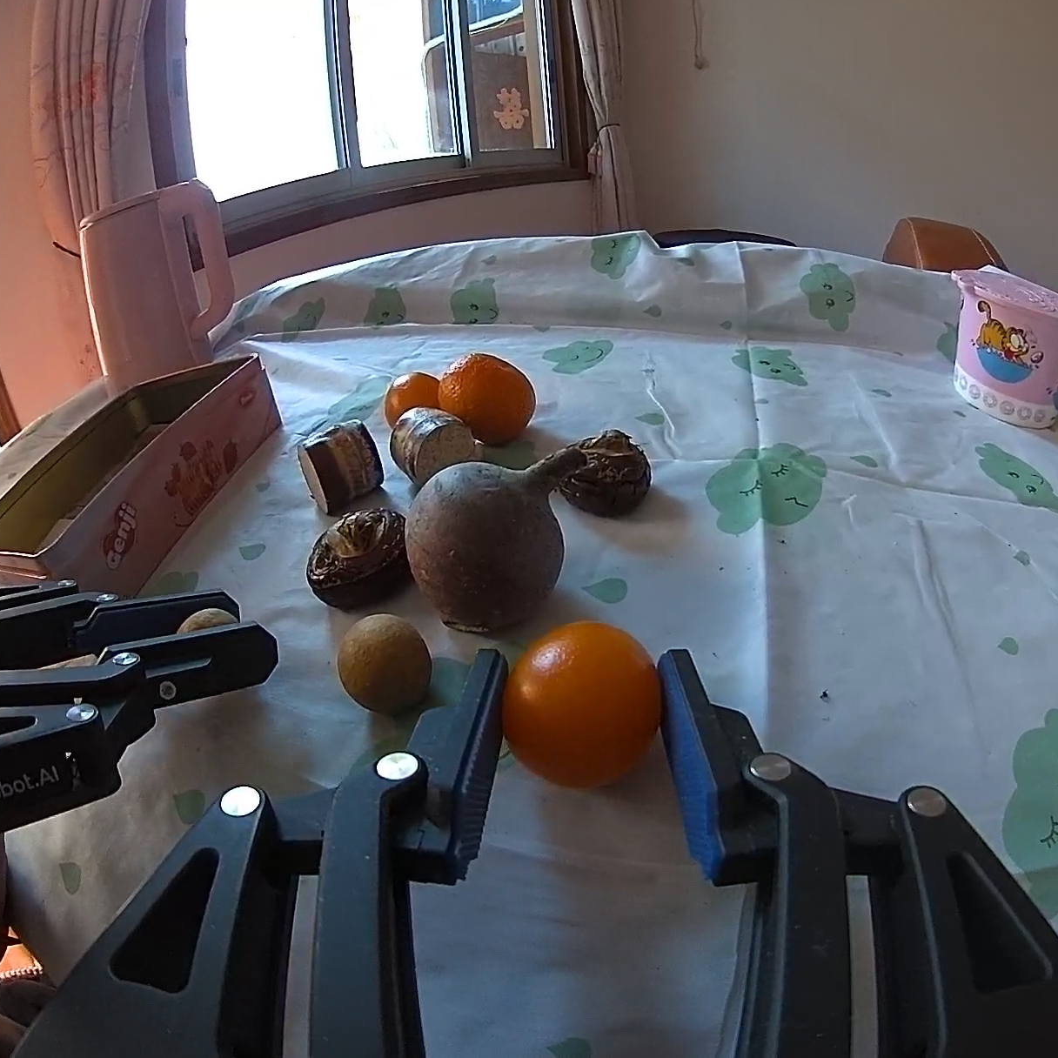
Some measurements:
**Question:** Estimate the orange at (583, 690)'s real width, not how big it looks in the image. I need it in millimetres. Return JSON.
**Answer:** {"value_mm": 33}

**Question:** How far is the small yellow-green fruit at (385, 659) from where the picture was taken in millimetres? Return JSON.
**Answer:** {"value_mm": 126}

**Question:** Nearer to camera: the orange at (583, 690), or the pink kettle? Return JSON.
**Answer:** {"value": "orange"}

